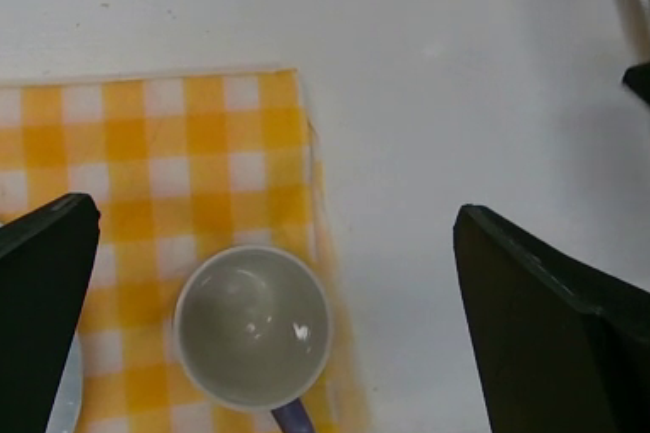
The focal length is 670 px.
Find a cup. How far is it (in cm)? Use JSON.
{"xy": [252, 311], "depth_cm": 39.7}
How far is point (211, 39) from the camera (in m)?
0.458
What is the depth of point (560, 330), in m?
0.092
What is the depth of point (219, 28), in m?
0.461
